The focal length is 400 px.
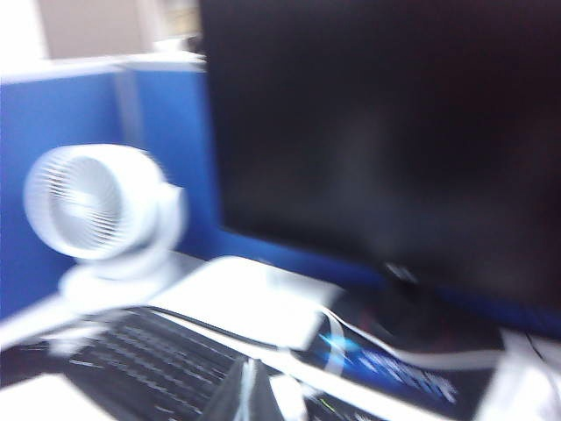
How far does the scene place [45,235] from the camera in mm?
717

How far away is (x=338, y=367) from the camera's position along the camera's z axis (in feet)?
1.797

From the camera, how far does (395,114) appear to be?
430 mm

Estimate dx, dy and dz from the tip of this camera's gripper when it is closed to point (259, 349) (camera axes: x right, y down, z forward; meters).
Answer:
(-0.029, 0.170, 0.493)

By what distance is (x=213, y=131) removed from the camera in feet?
1.923

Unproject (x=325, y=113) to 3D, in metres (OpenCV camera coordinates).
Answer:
(0.048, -0.114, 0.475)

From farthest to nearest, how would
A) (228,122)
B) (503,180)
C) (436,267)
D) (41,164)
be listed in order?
(41,164) > (228,122) > (436,267) > (503,180)

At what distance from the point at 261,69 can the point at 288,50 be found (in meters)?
0.047

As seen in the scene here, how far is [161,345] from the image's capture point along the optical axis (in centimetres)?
57.6

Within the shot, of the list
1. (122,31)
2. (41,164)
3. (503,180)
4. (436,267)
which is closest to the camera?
(503,180)

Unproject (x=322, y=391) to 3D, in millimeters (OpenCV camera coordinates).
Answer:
(45, 227, 498)

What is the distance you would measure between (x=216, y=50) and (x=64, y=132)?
44.9 centimetres

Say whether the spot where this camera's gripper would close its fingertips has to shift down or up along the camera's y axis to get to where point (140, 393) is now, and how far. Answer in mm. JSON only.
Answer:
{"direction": "down", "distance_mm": 192}

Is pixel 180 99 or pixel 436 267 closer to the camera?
pixel 436 267

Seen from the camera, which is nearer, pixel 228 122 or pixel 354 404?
pixel 354 404

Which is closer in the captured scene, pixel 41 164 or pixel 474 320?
pixel 474 320

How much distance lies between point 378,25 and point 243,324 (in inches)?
18.77

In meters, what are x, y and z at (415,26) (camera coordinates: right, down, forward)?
(0.126, -0.176, 0.386)

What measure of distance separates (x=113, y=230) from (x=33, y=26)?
1515mm

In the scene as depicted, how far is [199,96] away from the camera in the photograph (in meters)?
0.774

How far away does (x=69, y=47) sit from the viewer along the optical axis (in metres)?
1.792

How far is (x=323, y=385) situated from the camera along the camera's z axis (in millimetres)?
523

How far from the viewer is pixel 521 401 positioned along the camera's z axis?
462mm

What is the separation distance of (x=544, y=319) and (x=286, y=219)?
0.404m

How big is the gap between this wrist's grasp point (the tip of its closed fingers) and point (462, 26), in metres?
0.378

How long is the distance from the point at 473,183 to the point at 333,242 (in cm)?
19.9

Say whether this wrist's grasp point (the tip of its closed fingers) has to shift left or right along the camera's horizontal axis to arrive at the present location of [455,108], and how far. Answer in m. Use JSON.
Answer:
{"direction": "right", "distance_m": 0.177}
